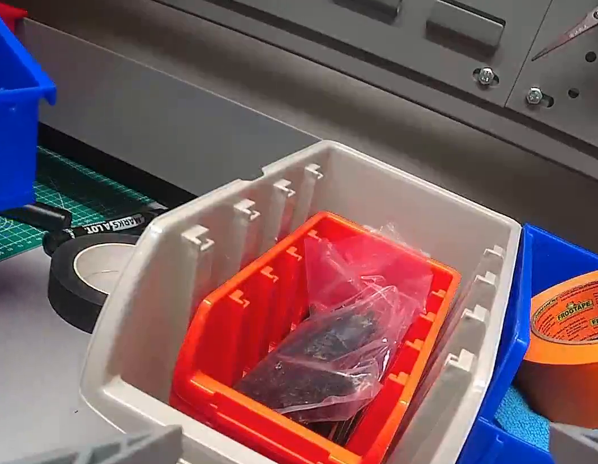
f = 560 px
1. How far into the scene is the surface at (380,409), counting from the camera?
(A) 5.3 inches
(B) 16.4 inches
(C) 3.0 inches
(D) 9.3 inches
(D)
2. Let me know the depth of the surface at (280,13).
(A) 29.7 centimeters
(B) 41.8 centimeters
(B)
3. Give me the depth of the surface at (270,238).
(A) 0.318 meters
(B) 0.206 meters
(A)
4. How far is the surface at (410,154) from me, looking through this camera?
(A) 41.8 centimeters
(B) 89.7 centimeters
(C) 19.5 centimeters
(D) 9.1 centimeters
(A)
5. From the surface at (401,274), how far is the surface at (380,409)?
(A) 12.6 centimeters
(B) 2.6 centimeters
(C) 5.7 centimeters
(A)
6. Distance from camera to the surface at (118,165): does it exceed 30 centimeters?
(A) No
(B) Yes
(B)
